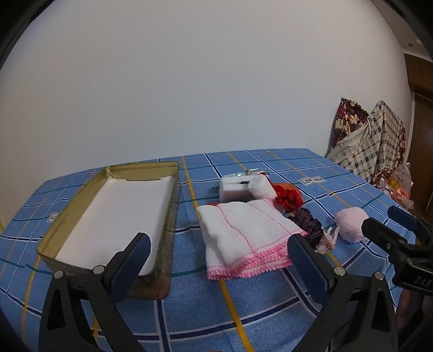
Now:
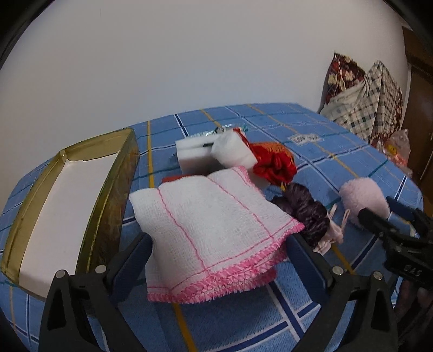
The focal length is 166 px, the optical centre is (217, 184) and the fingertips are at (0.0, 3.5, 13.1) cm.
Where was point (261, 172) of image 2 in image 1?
[280, 202]
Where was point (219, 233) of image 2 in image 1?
[260, 232]
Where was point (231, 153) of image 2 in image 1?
[262, 189]
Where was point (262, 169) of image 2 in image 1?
[281, 200]
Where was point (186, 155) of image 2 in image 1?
[228, 188]
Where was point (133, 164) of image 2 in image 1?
[178, 191]
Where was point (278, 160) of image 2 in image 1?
[291, 195]
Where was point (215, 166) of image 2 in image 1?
[248, 197]
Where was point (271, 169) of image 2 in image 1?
[286, 200]
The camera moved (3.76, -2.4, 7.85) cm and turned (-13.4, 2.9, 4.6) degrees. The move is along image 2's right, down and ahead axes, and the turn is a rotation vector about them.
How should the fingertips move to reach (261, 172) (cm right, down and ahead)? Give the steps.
In image 1: (280, 202)
Lens distortion: too large to triangulate
Depth by eye ≈ 16.6 cm
Right of the camera = (x - centre x) × depth / focal length = (261 - 217) × 16.6 / 166 = 4.4 cm
Down from the camera = (y - centre y) × depth / focal length = (172 - 184) × 16.6 / 166 = -1.2 cm
Offset = (right, down, depth) - fingertips = (4.4, -1.2, 16.6) - (0.0, 3.5, 13.1) = (4.4, -4.7, 3.5) cm
Between the fingers? no
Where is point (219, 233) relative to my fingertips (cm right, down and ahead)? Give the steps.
In image 1: (260, 232)
Lens distortion: small
With the camera's turn undone = (260, 232) rotated by (13.4, -2.9, -4.6) degrees = (252, 189)
Parallax in y = 189 - 233 = -44 px
Pixels from centre = 189 - 184 = 5 px
Depth = (focal length × move down - pixels from centre × move ahead) / parallax = (166 × (-2.4) - 5 × 7.85) / (-44) = (-398.4 - 39.25) / (-44) = -437.65 / (-44) = 9.9 cm
Right of the camera = (x - centre x) × depth / focal length = (219 - 217) × 9.9 / 166 = 0.1 cm
Down from the camera = (y - centre y) × depth / focal length = (233 - 184) × 9.9 / 166 = 2.9 cm
Offset = (right, down, depth) - fingertips = (0.1, 2.9, 9.9) - (0.0, 3.5, 13.1) = (0.1, -0.6, -3.2) cm
Between the fingers? maybe
